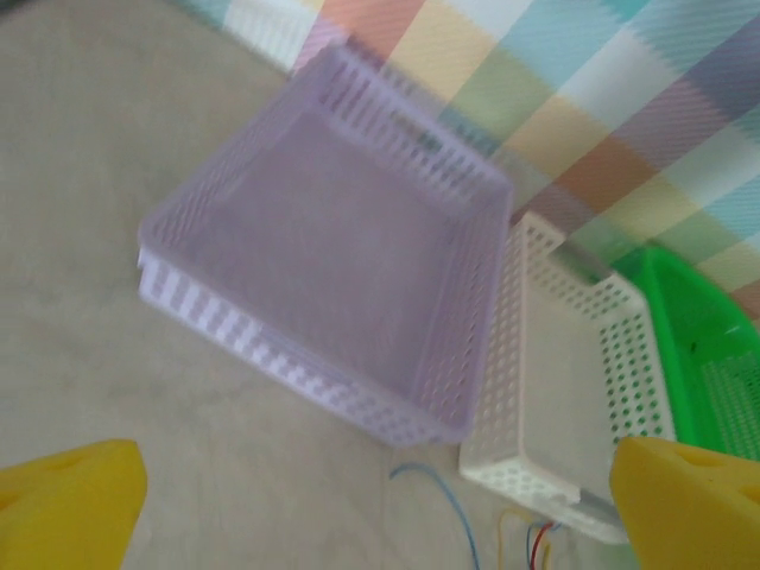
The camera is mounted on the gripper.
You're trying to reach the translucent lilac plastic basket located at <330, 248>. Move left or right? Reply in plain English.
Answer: For the translucent lilac plastic basket located at <330, 248>, it's left.
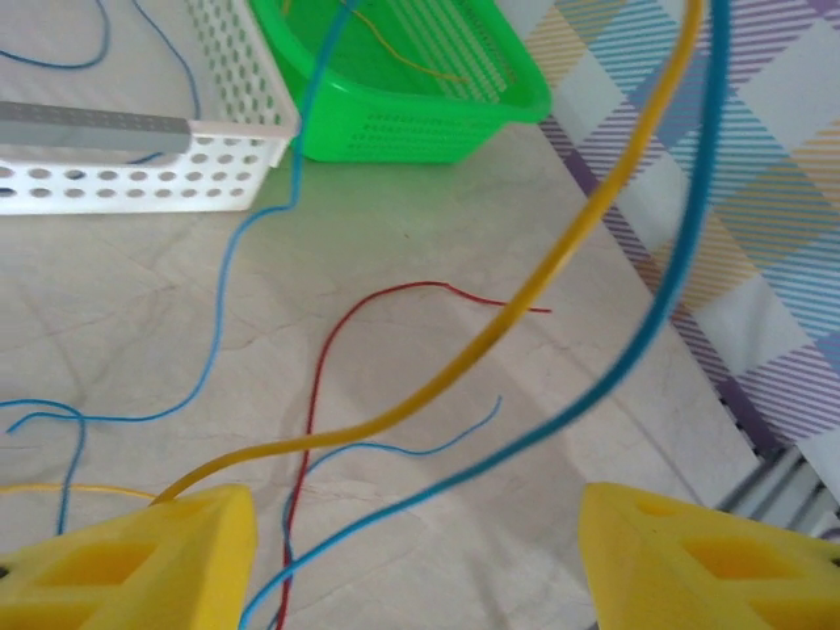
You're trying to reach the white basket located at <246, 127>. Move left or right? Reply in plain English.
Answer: For the white basket located at <246, 127>, it's left.
